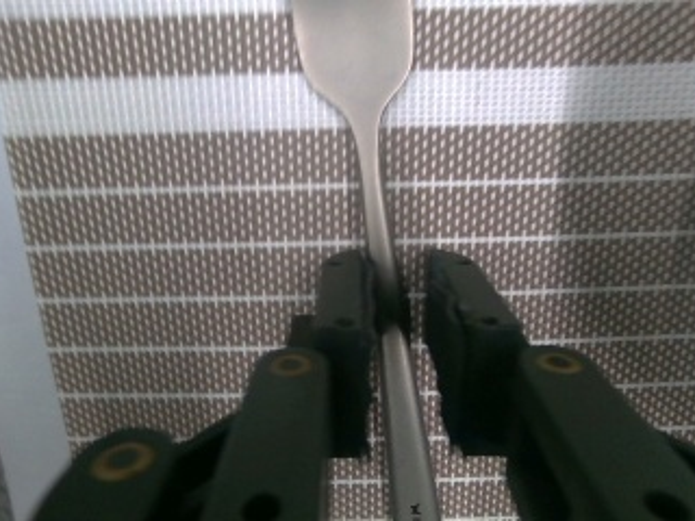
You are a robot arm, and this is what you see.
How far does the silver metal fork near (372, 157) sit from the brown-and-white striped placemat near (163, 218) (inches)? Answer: 1.9 inches
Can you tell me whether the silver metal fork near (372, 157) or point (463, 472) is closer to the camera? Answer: the silver metal fork near (372, 157)
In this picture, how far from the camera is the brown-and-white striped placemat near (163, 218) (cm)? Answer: 10.5 centimeters
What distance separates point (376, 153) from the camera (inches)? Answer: 3.9 inches
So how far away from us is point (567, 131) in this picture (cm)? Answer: 9.9 centimeters
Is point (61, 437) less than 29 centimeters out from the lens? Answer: yes
